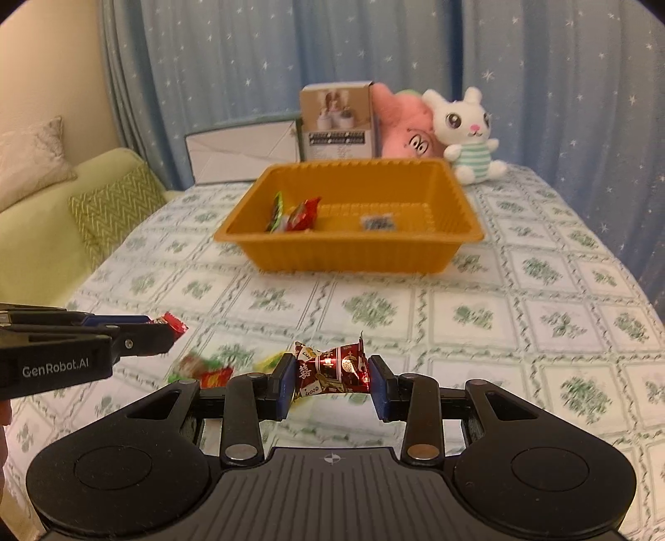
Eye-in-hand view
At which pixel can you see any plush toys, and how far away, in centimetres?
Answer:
(468, 133), 45.8cm
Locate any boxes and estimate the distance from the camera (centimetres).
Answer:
(337, 121), 52.5cm
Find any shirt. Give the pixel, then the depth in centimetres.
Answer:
not in this picture
